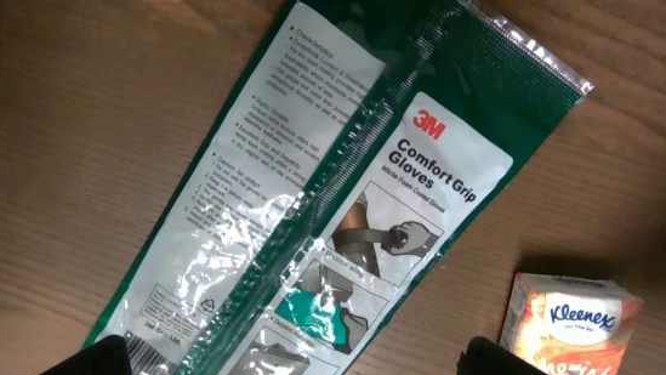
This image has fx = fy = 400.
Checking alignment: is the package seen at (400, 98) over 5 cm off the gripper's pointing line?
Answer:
yes
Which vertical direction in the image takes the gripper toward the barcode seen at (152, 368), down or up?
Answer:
down
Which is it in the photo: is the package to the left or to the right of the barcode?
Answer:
right
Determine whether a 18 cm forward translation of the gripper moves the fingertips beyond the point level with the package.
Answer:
yes
